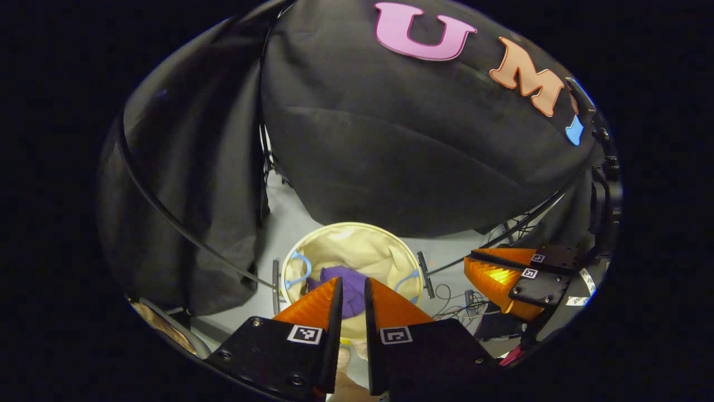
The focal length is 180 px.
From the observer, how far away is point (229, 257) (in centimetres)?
52.2

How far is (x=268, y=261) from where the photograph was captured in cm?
60.6

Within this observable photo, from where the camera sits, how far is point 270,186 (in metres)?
0.779

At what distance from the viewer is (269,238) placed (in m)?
0.657

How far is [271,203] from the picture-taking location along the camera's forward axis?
0.738 meters

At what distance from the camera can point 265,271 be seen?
1.905 feet

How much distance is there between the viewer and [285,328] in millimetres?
64
